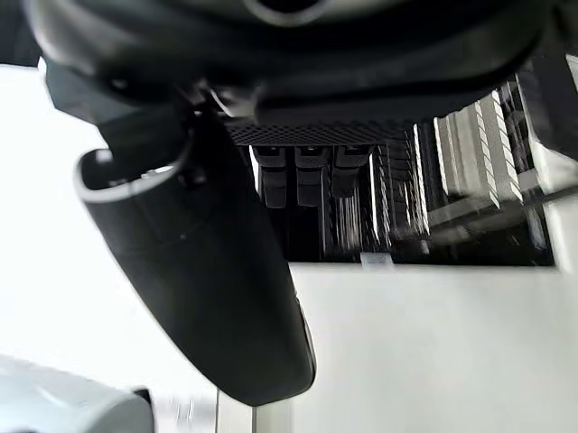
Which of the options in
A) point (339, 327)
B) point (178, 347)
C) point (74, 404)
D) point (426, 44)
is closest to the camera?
point (426, 44)

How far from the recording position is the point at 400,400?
1.332ft

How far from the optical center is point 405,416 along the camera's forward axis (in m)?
0.401

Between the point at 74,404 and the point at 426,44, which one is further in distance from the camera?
the point at 74,404

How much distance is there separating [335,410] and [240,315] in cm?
40.6

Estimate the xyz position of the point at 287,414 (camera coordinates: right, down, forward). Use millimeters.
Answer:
(-8, 259, 363)

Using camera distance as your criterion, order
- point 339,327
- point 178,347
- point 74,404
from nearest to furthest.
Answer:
point 178,347
point 74,404
point 339,327

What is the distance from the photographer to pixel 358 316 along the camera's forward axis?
430 millimetres

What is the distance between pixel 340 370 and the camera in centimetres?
39.8

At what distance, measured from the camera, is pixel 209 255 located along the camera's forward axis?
0.054 metres

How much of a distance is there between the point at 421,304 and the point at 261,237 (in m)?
0.479

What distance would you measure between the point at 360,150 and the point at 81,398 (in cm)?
16.8

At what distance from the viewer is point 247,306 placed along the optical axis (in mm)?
63

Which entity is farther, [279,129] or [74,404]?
[74,404]

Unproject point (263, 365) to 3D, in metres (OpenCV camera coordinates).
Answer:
(-0.009, 0.041, 0.076)

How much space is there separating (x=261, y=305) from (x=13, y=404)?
5.46 inches

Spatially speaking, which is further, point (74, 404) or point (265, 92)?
point (74, 404)

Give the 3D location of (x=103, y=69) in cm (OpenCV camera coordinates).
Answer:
(-3.0, -2.3, 4.2)

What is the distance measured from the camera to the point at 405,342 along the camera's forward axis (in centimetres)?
43.5

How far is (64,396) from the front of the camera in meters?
0.121

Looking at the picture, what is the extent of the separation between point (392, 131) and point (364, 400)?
0.437m

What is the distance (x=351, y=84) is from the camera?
0.153 feet

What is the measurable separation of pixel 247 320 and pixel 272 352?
0.052 feet
